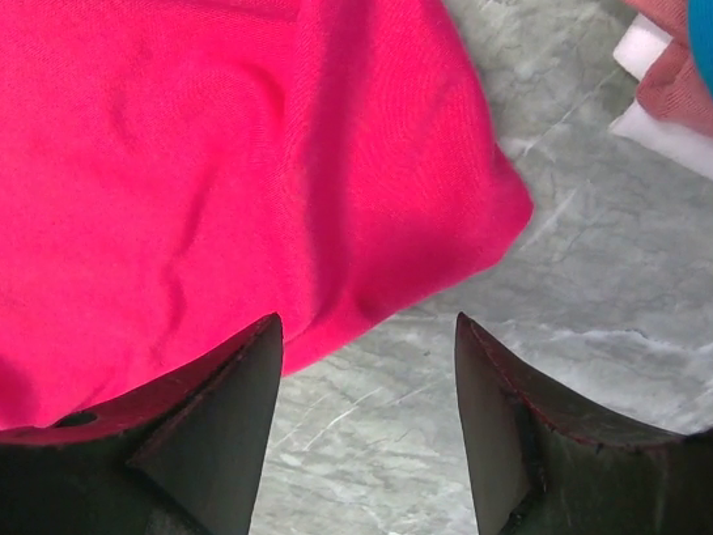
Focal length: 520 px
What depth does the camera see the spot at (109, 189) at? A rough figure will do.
18 cm
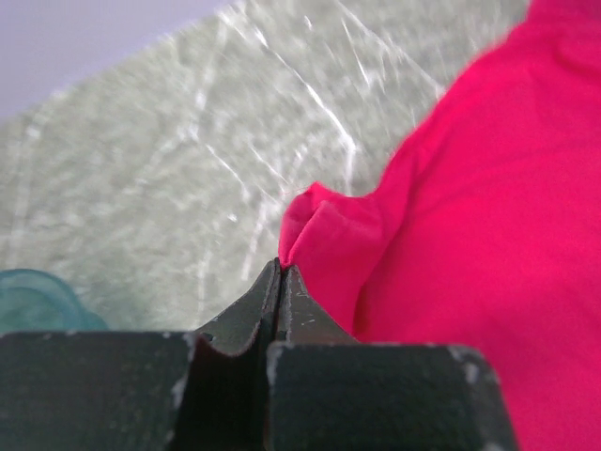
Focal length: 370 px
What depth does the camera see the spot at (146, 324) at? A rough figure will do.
37 cm
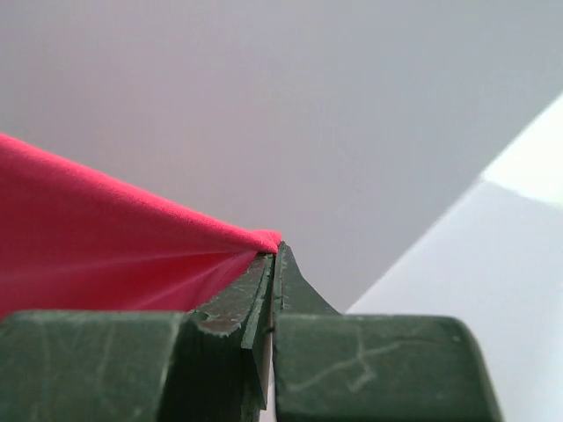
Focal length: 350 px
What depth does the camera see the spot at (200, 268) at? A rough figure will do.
16 cm
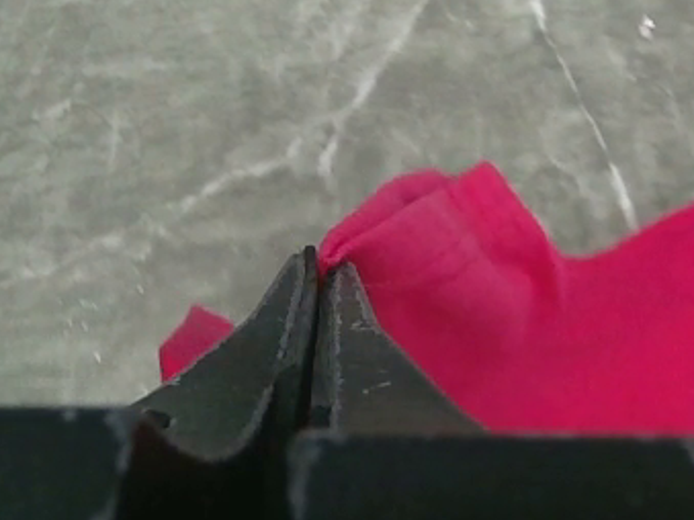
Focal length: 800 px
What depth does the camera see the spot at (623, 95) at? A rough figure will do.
40 cm
